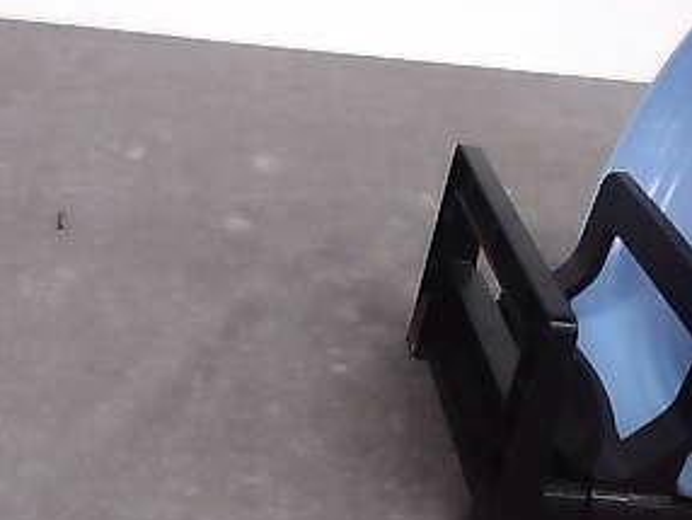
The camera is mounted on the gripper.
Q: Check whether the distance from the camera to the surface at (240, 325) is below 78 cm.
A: yes
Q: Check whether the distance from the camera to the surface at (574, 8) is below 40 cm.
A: no
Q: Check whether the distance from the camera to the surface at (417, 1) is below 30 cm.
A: no
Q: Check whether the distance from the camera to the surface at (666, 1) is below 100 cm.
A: yes
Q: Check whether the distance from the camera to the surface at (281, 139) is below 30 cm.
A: no
